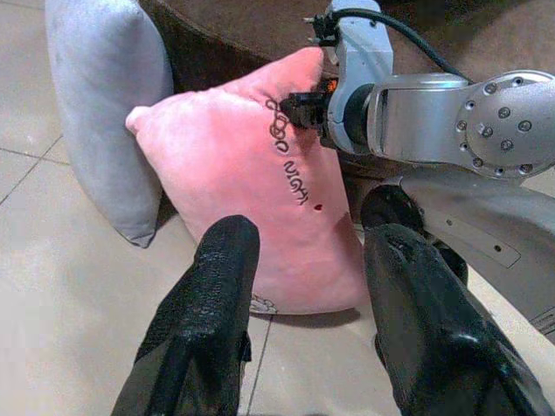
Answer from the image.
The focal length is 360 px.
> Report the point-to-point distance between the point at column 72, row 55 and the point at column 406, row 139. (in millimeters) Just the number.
429
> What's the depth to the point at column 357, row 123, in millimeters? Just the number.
265
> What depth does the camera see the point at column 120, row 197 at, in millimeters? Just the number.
582
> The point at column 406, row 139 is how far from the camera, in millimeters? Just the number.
217
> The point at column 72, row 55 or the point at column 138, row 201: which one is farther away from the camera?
point at column 138, row 201
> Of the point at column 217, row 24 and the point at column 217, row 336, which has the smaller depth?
point at column 217, row 336
